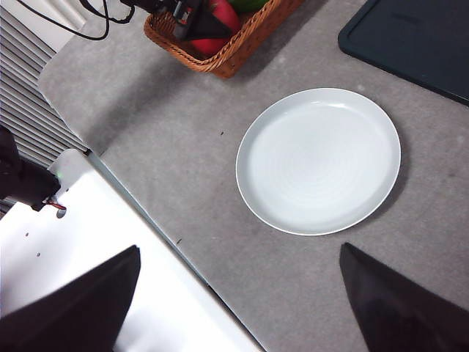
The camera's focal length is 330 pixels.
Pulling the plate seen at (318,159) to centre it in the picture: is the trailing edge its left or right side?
right
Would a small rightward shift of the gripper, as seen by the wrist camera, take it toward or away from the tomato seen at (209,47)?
away from
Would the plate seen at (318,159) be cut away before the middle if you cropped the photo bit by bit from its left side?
no
